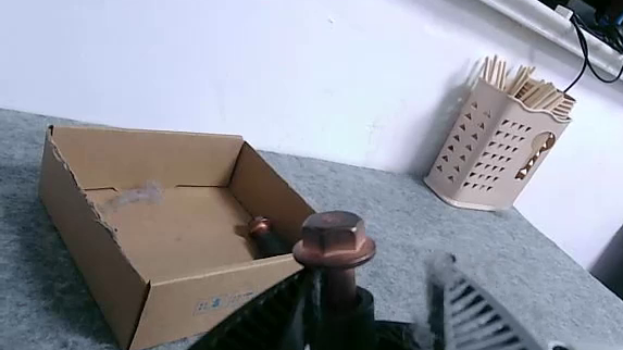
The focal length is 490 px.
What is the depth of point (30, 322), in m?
0.25
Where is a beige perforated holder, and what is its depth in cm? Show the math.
Location: (494, 153)
Edges: (467, 207), (521, 104)
Apparent size = √((521 - 467)² + (207 - 104)²) = 116 px
Actual size ≈ 15.5 cm
Distance = focal length · actual size / apparent size = 490 · 15.5 / 116 = 65.5 cm
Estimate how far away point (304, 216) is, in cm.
38.4
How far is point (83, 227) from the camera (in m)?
0.28
